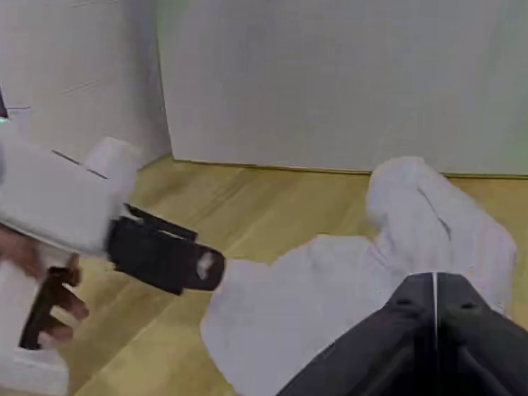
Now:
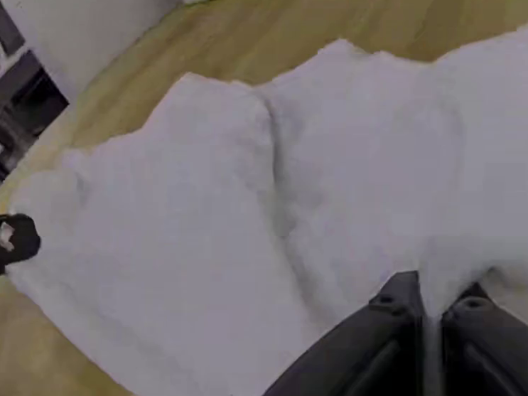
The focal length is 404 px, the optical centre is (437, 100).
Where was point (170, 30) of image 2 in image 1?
[159, 180]
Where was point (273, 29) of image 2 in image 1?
[260, 217]
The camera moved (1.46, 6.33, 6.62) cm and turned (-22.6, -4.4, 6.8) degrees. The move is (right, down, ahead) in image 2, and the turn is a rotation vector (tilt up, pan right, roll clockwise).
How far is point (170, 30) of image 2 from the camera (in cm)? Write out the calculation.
Match in image 1: (159, 180)
Lens distortion: too large to triangulate
Depth by eye ≈ 59.5 cm
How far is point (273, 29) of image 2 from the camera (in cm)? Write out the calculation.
Match in image 1: (260, 217)
Lens distortion: too large to triangulate
Depth by eye ≈ 46.8 cm
